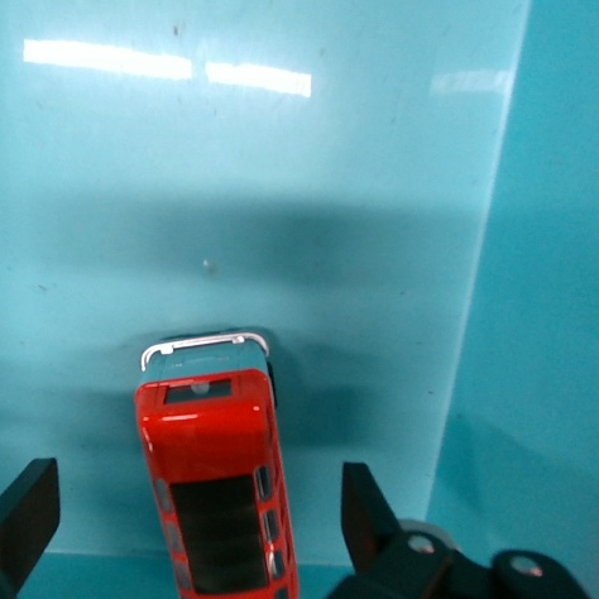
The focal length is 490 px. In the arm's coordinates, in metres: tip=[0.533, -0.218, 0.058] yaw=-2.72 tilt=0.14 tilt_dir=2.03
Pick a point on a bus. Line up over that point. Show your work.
Bus: pixel (215, 487)
Spot straight below the gripper: (204, 475)
Error right in the image ≈ 0.003 m
Error up in the image ≈ -0.003 m
Image right, in the arm's axes = (cos(yaw), sin(yaw)) = (cos(-2.72), sin(-2.72)) = (-0.912, -0.409)
Image up, in the arm's axes = (-sin(yaw), cos(yaw)) = (0.409, -0.912)
Move = error right × image right + error up × image up = 0.003 × (-0.912, -0.409) + (-0.003) × (0.409, -0.912) = (-0.004, 0.002) m
Goal = tip + move = (0.533, -0.218) + (-0.004, 0.002) = (0.529, -0.216) m
Length of the move = √((-0.004)² + 0.002²) = 0.004 m
Lined up to begin with (within 0.02 m)? 0.004 < 0.02, so yes
